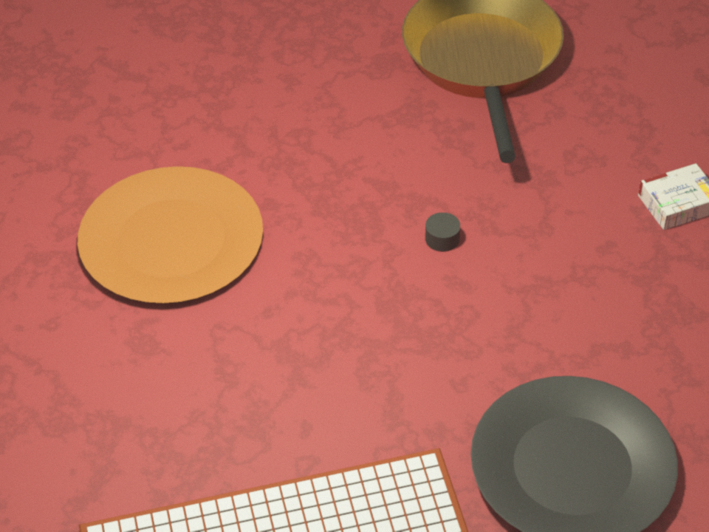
Estimate the distance between the camera and the cap at (442, 232). No need to be exact. Don't use digits.

Seven feet

Estimate the distance between the camera and the box at (676, 196). No need to be exact. Don't use digits.

Seven feet

If you stretched a string from point (69, 1) straight to the box at (676, 196), how long would it be? No need to be exact. Don't use digits.

Three feet

